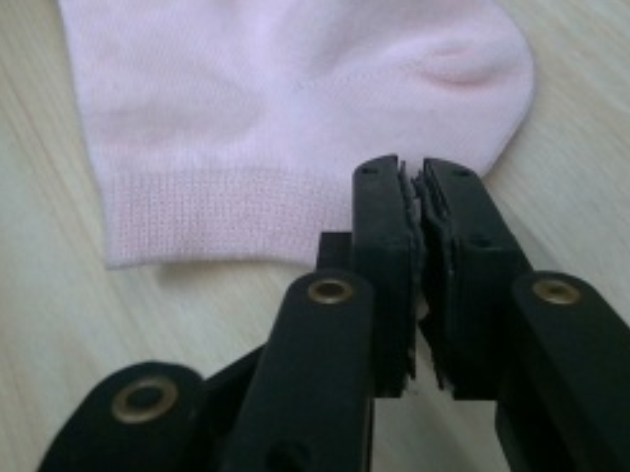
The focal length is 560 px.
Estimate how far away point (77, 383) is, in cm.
11.4
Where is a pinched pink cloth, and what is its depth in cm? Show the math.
Location: (289, 49)
Edges: (75, 66), (529, 54)
Apparent span = √((529 − 75)² + (66 − 54)²) = 454 px
Actual span ≈ 9.5 cm
Depth = focal length × actual span / apparent span = 560 × 9.5 / 454 = 11.7 cm
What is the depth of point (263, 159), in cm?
10.4
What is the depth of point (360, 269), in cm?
7.5
